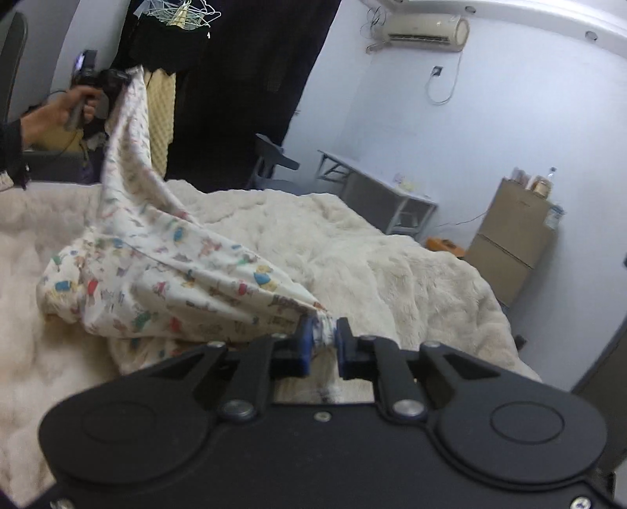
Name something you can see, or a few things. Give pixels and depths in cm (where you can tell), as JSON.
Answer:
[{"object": "grey desk", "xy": [376, 195], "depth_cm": 223.3}, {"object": "cream garment", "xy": [156, 282]}, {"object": "fluffy cream blanket", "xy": [372, 274], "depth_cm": 52.6}, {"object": "brown cabinet", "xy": [509, 243], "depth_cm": 123.3}, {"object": "chair", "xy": [274, 160], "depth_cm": 167.1}]

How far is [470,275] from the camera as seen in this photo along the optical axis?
24.05 inches

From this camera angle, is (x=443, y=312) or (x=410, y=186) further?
(x=410, y=186)

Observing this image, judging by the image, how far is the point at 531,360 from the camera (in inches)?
52.56

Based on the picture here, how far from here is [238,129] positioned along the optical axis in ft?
6.561

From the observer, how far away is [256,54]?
171.7cm

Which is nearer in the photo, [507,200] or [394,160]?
[507,200]

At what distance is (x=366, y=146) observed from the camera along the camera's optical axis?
8.078 ft

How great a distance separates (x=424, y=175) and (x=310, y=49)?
4.568 ft

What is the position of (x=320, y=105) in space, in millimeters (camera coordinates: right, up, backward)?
(-28, 1393, -2370)

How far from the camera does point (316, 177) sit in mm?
2467

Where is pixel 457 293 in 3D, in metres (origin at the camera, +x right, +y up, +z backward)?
(0.289, -0.073, -0.581)

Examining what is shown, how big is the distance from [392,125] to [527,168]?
1.213m

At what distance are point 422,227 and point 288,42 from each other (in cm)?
177.9

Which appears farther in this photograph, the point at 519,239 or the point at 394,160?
the point at 394,160

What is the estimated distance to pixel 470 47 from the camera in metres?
1.578

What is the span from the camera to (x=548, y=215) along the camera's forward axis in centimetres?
105.0

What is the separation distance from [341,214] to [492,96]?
1431 millimetres
